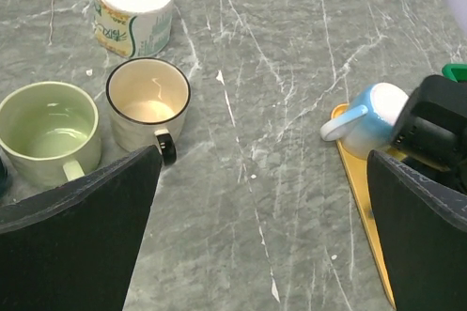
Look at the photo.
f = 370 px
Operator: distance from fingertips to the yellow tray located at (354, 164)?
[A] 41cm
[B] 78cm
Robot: [A]
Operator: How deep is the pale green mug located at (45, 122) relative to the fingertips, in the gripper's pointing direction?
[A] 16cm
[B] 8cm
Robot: [A]
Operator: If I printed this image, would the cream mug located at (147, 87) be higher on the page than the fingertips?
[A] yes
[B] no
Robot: [A]
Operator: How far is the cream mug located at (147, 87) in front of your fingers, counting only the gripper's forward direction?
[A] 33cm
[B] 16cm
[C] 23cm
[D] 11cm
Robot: [C]
